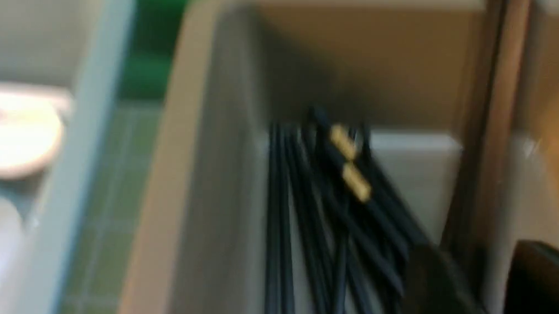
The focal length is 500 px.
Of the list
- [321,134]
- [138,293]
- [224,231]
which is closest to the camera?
[138,293]

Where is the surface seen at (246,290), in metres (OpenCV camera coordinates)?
(-0.015, 0.062, 0.234)

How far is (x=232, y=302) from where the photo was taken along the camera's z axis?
0.223 metres

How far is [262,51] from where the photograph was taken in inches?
9.95

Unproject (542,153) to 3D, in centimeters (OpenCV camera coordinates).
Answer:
(15.0, -0.2, 28.3)

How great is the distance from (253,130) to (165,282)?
13.4 cm

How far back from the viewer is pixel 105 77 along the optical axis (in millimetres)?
198

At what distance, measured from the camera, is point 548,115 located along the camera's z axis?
28.1cm

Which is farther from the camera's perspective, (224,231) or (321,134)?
(321,134)

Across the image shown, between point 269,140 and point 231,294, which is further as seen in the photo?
point 269,140

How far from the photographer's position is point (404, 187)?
0.269 meters

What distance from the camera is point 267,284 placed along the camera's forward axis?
23.5 centimetres

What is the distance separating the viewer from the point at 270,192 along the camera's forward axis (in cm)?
26.2

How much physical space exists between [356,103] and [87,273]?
16.4cm

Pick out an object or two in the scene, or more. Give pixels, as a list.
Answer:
- chopsticks [492, 108]

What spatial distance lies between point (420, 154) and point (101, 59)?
175 millimetres

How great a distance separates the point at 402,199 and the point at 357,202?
0.090ft

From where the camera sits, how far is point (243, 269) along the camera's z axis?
23.8 centimetres
